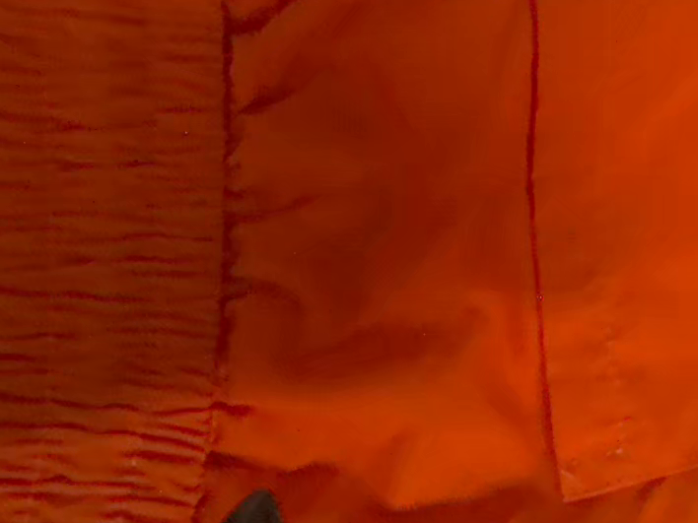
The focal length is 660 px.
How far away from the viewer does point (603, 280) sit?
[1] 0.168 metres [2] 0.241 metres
[1]
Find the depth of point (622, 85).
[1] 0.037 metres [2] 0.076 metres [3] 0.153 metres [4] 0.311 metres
[3]
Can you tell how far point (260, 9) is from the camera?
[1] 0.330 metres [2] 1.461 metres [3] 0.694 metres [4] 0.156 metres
[4]
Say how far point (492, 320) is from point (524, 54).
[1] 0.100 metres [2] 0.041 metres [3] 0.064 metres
[3]
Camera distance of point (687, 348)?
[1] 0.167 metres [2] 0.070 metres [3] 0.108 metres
[1]
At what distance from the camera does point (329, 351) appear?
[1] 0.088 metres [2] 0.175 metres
[2]
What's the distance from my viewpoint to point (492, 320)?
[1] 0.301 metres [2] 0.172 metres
[2]
